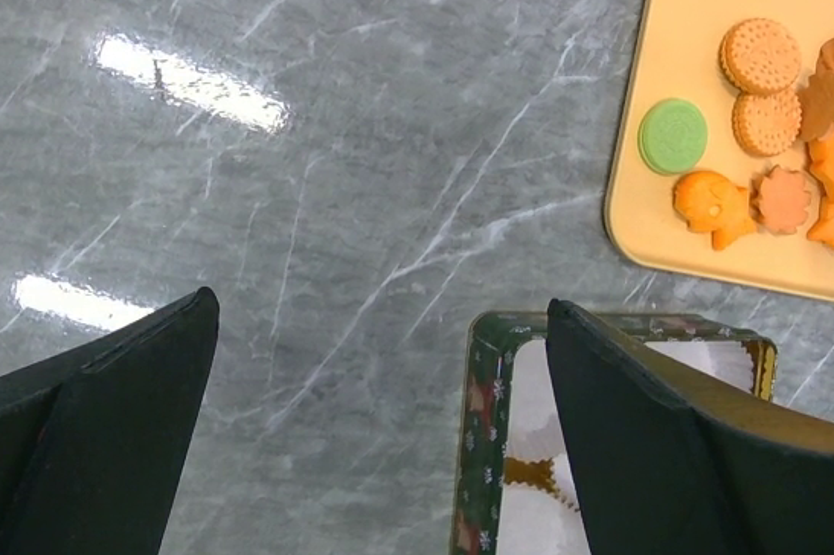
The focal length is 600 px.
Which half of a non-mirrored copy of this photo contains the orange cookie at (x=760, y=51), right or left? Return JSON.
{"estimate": "right"}
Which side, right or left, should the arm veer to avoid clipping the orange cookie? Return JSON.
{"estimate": "left"}
